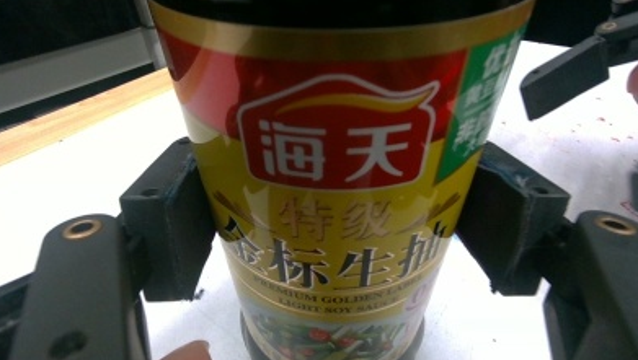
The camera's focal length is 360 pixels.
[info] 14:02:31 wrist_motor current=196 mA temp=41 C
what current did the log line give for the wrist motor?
196 mA
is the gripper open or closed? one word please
open
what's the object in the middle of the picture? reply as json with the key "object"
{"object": "soy sauce bottle"}
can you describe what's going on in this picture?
a bottle of light soy sauce with a red and yellow label stands on a white surface, between the black jaws of a gripper. part of another black mechanical piece shows at the upper right, and there's a bit of what looks like a fingertip at the bottom edge.
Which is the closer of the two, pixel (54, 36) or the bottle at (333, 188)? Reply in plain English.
The bottle at (333, 188), by the look of it.
